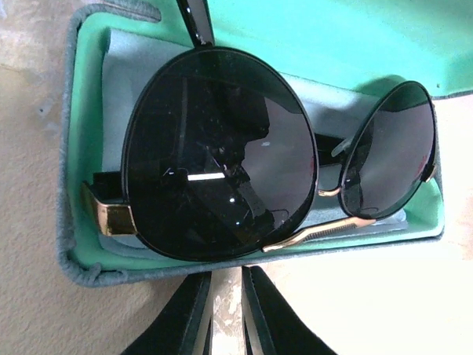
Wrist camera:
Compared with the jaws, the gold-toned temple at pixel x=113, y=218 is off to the left.
